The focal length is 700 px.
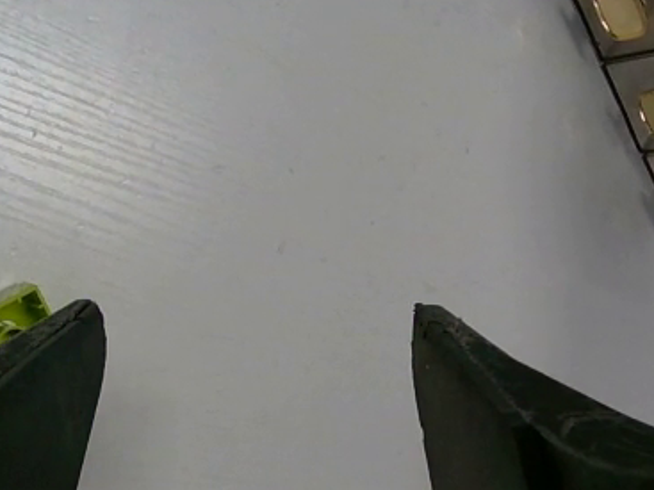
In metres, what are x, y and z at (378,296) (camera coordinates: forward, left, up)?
(0.370, -0.027, -0.027)

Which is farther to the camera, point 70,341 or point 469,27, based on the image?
point 469,27

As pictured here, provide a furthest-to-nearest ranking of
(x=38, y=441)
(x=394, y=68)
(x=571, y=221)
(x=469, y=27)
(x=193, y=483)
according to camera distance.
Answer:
1. (x=571, y=221)
2. (x=469, y=27)
3. (x=394, y=68)
4. (x=193, y=483)
5. (x=38, y=441)

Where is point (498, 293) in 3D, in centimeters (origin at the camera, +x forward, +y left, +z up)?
(42.8, -10.2, -2.9)

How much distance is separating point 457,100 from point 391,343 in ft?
0.47

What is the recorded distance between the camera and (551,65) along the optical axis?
45.6 centimetres

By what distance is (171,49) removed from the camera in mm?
296

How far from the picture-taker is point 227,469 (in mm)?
317

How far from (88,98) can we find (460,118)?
0.22 m

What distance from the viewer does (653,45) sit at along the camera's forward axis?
0.45m

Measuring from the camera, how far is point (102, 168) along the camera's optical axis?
278 mm

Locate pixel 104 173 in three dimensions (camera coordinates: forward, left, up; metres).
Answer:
(0.279, 0.091, 0.029)

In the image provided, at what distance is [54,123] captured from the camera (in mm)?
266

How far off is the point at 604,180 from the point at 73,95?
367 millimetres

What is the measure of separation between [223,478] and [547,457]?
0.27 metres

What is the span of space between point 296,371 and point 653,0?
313mm

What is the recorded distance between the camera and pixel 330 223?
13.77 inches

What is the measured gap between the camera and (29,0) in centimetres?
25.9

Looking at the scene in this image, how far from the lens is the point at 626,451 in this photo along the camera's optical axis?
73 millimetres

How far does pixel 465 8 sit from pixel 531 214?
133 mm

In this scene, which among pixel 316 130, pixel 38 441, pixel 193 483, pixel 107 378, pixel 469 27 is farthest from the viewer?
pixel 469 27

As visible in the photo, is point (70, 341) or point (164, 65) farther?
point (164, 65)
